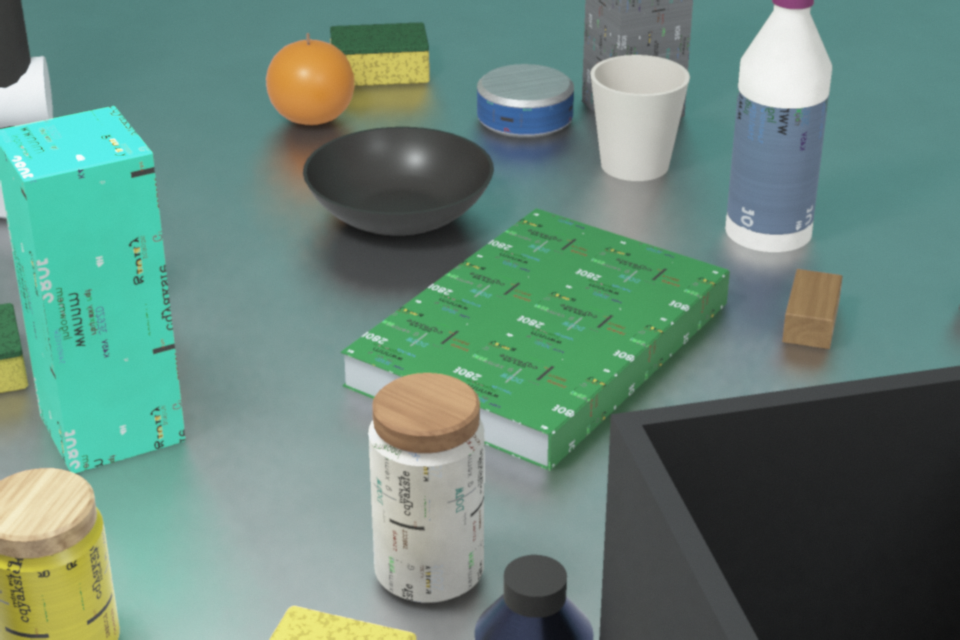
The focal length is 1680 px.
Q1. What distance is the book at (545, 330) from the camera at (millimetres)? Roughly is fine. Format: JSON
A1. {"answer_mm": 1145}

Q2. Tell me the distance between the camera and the box at (93, 285). Answer in millimetres. Roughly is fine. Format: JSON
A2. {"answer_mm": 997}

Q3. Give me the direct distance from the box at (93, 285) to the can at (525, 100). Answer in millimetres. Roughly is fine. Format: JSON
A3. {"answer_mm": 544}

Q4. what depth is point (529, 272) at
Answer in millimetres. Roughly is fine. Format: JSON
A4. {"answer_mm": 1210}

Q5. What distance is point (863, 403) from the camera at (millimetres)? Roughly is fine. Format: JSON
A5. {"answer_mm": 749}

Q6. Next: depth of the sponge at (384, 52) minus depth of point (69, 334). Answer in millimetres. Roughly is fine. Format: JSON
A6. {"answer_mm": 526}

Q7. Is the can at (525, 100) at less than 3000mm from the camera? Format: JSON
A7. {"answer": true}

Q8. Is it the case that point (612, 2) lies farther from the camera than point (536, 434)? Format: JSON
A8. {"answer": true}

